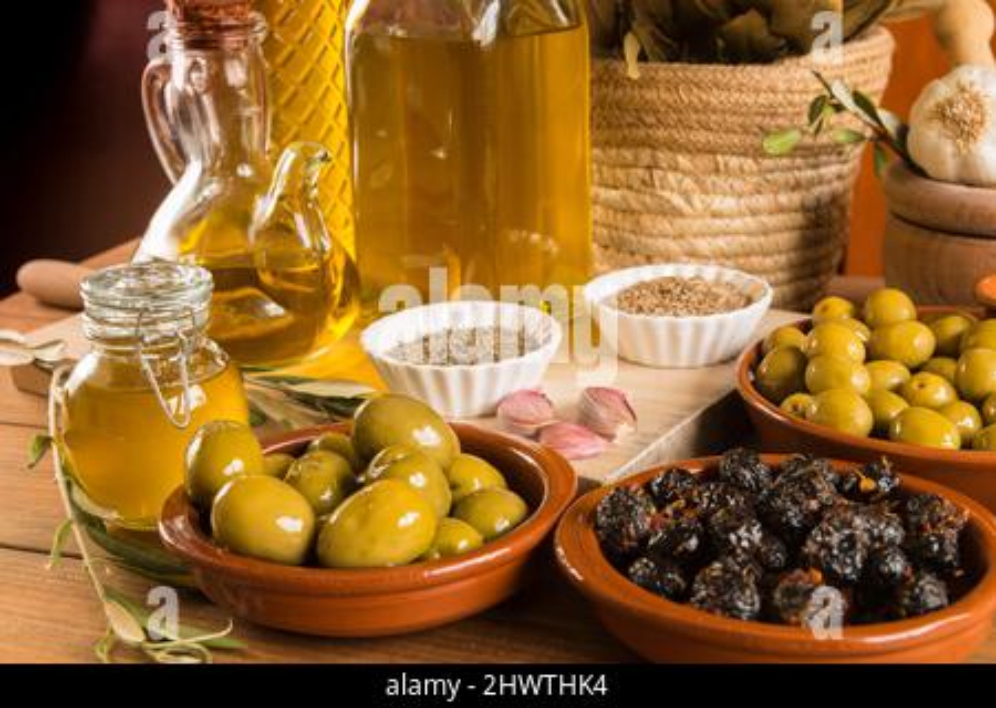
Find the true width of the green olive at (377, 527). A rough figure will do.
I'd put it at 0.03 metres.
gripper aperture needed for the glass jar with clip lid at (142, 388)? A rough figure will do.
0.07 metres, roughly.
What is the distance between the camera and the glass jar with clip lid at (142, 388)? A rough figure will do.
0.87 metres or so.
